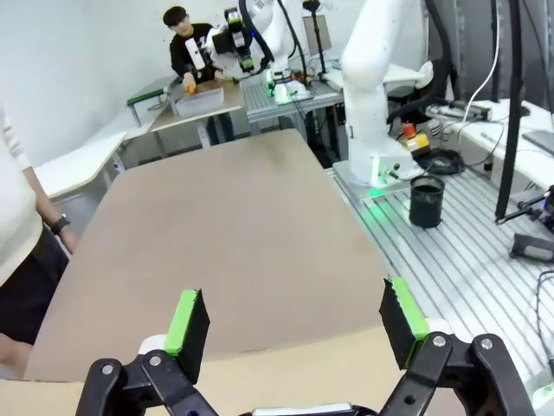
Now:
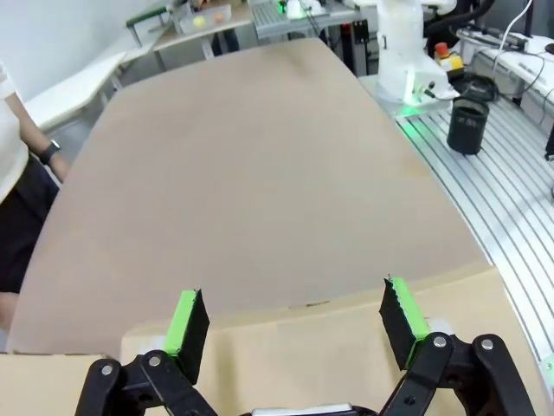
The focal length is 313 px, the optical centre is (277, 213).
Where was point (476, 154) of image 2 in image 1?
[436, 227]
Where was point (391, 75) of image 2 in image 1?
[359, 161]
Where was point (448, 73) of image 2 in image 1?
[413, 152]
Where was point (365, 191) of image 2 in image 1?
[320, 269]
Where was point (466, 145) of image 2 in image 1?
[426, 219]
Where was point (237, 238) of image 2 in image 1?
[217, 307]
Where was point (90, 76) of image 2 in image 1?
[94, 153]
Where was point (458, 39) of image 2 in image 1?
[427, 117]
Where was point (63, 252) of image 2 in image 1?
[75, 312]
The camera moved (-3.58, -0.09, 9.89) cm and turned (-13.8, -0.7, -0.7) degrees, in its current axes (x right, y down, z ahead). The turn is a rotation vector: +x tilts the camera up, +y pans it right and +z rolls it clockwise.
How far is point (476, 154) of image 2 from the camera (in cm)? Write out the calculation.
Match in image 1: (436, 227)
Lens distortion: too large to triangulate
Estimated depth: about 56.1 cm
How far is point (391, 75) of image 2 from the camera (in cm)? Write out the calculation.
Match in image 1: (359, 161)
Lens distortion: too large to triangulate
Estimated depth: about 67.6 cm
